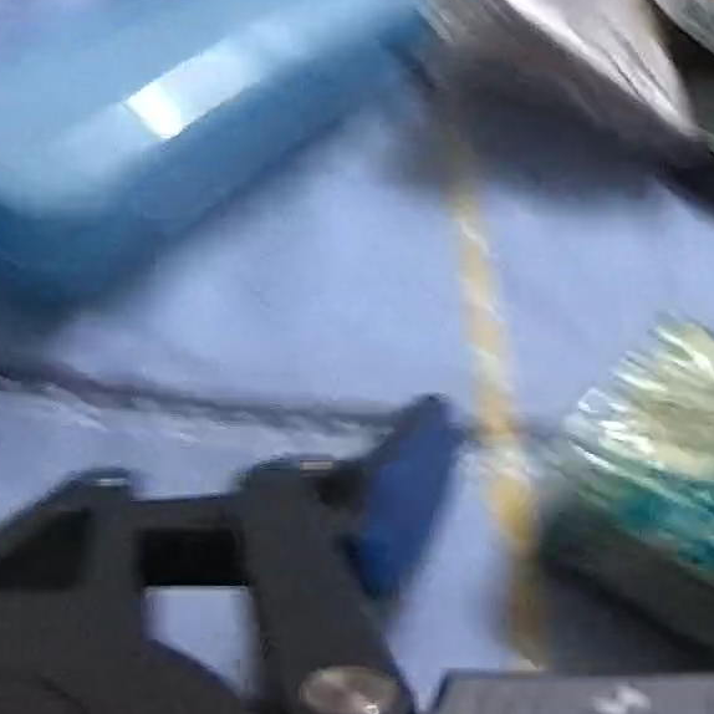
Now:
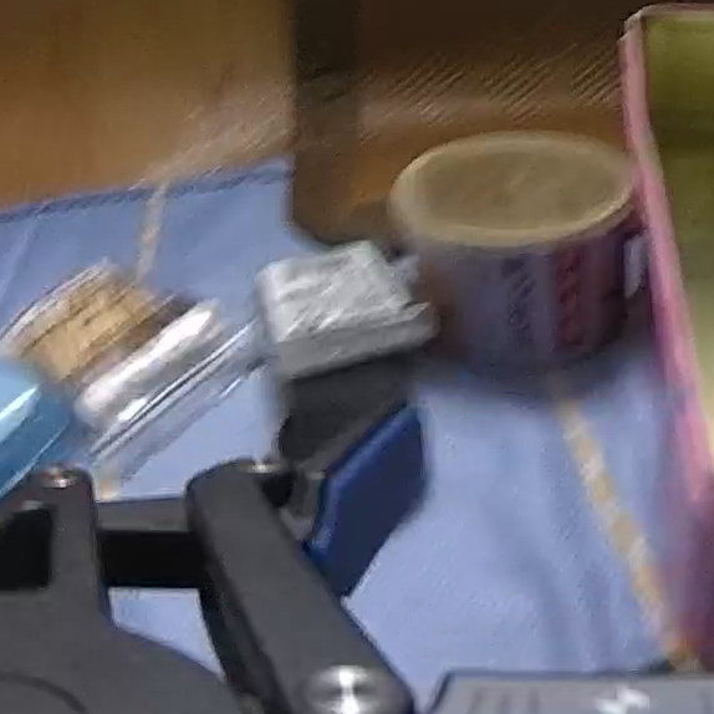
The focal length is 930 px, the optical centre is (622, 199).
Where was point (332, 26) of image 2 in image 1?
out of view
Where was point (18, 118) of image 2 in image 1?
out of view
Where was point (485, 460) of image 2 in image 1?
out of view
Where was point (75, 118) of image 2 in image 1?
out of view
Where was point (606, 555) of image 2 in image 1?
out of view
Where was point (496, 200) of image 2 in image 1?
out of view
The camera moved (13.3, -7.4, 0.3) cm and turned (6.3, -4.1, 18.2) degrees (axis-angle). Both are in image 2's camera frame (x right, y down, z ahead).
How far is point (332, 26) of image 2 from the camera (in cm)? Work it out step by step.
In image 1: out of view, so can't triangulate
Estimated depth ≈ 48.9 cm
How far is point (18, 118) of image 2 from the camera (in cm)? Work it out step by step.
In image 1: out of view, so can't triangulate
Estimated depth ≈ 44.3 cm
